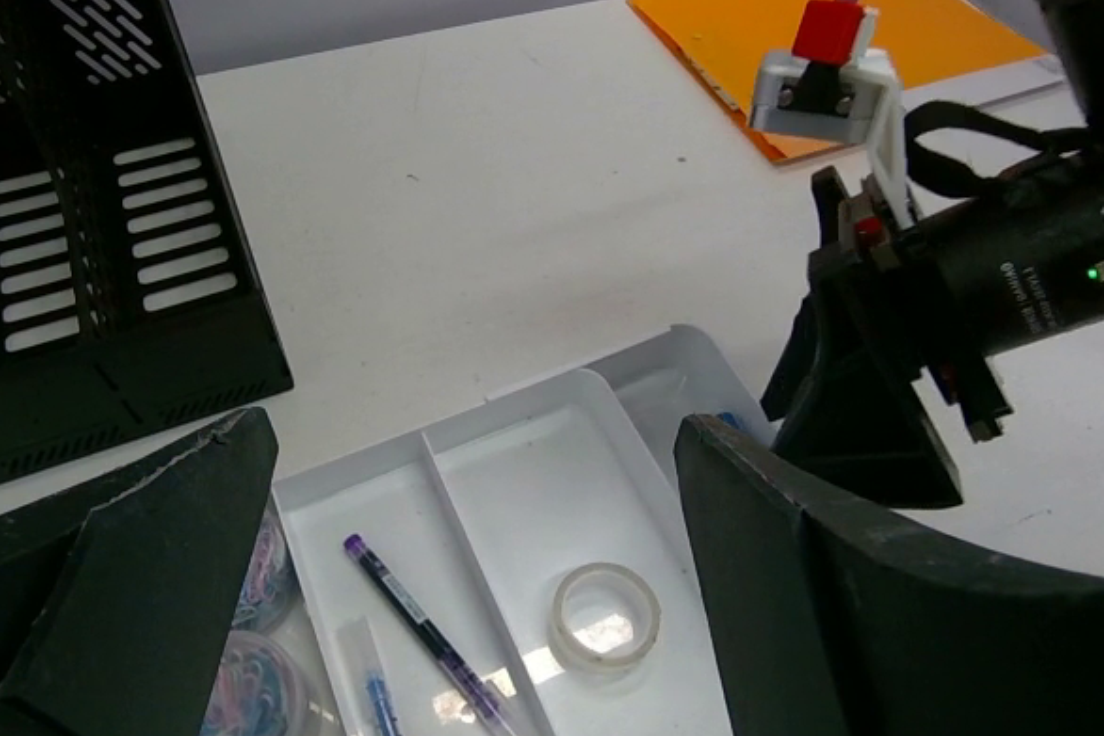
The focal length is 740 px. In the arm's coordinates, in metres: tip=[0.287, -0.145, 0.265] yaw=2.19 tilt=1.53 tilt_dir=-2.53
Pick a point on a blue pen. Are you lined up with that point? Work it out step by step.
Blue pen: pixel (383, 725)
Where the gripper would land, going straight down: (456, 697)
Error right in the picture ≈ -0.033 m
Error up in the picture ≈ -0.013 m
Picture right, in the arm's axes = (cos(yaw), sin(yaw)) = (cos(2.19), sin(2.19)) = (-0.580, 0.814)
Picture up, in the arm's axes = (-sin(yaw), cos(yaw)) = (-0.814, -0.580)
Move = error right × picture right + error up × picture up = -0.033 × (-0.580, 0.814) + (-0.013) × (-0.814, -0.580) = (0.030, -0.019) m
New position = tip + move = (0.287, -0.145) + (0.030, -0.019) = (0.317, -0.164) m
Distance to move = √(0.030² + (-0.019)²) = 0.036 m
Lined up (within 0.02 m)? 0.036 ≥ 0.02, so no
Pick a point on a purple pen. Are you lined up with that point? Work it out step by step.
Purple pen: pixel (438, 650)
Where the gripper would land, going straight down: (456, 697)
Error right in the picture ≈ -0.010 m
Error up in the picture ≈ 0.019 m
Picture right, in the arm's axes = (cos(yaw), sin(yaw)) = (cos(2.19), sin(2.19)) = (-0.580, 0.814)
Picture up, in the arm's axes = (-sin(yaw), cos(yaw)) = (-0.814, -0.580)
Move = error right × picture right + error up × picture up = -0.010 × (-0.580, 0.814) + 0.019 × (-0.814, -0.580) = (-0.010, -0.019) m
New position = tip + move = (0.287, -0.145) + (-0.010, -0.019) = (0.277, -0.164) m
Distance to move = √((-0.010)² + (-0.019)²) = 0.021 m
Lined up (within 0.02 m)? 0.021 ≥ 0.02, so no
